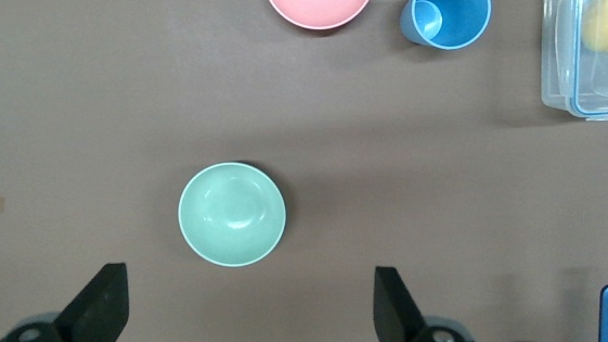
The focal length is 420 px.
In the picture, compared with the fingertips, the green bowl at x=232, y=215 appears higher.
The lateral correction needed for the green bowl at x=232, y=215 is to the left.
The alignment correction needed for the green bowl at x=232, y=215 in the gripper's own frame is 5.4 centimetres to the left and 11.5 centimetres down.
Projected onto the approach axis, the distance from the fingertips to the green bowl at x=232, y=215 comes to 40.3 centimetres.
